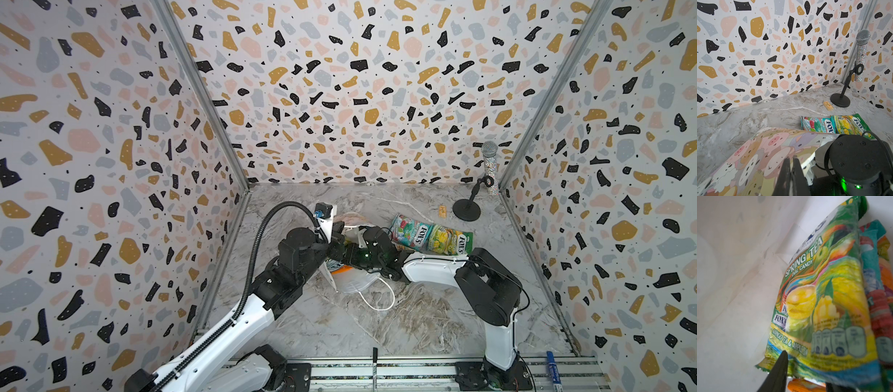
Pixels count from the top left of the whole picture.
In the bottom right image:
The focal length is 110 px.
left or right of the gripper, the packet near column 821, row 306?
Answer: right
